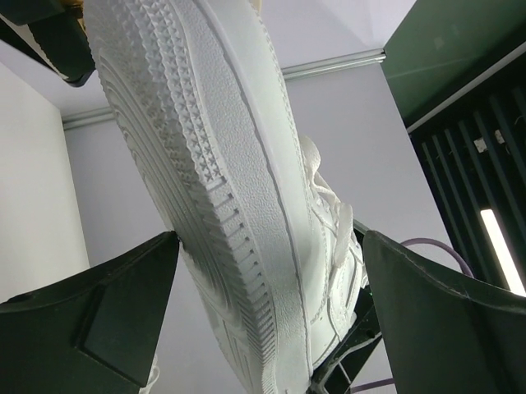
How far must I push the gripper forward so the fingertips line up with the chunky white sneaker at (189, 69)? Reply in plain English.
Depth-wise, along the approach, the chunky white sneaker at (189, 69) lies in front of the fingers by 0.4 inches.

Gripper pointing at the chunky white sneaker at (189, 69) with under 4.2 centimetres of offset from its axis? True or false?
False.

